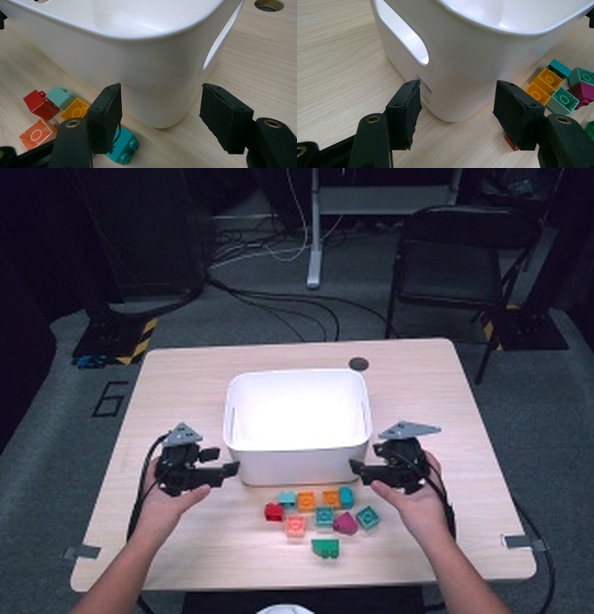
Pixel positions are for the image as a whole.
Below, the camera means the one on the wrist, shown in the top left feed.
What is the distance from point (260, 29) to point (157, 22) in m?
0.181

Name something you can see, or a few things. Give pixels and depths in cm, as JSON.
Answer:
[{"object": "teal brick", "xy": [124, 143], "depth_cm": 15.4}]

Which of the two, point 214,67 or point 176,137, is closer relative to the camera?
point 176,137

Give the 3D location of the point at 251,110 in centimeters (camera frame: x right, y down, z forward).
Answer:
(4.6, 1.2, 6.8)

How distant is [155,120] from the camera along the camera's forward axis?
0.522 feet

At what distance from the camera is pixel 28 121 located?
0.716 ft

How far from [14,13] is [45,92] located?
0.438ft

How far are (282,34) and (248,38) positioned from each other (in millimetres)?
55

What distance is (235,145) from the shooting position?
0.240ft

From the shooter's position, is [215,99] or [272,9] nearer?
[215,99]

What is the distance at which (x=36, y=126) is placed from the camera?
0.191 metres

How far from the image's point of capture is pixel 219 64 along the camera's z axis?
0.232m

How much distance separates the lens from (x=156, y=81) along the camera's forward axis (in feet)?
0.317

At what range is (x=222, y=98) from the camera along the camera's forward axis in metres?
0.079

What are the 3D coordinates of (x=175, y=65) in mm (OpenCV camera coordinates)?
(15, -10, 85)

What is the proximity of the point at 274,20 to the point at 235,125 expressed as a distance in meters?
0.306

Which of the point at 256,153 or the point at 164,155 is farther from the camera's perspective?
the point at 164,155

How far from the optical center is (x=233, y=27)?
0.275 m
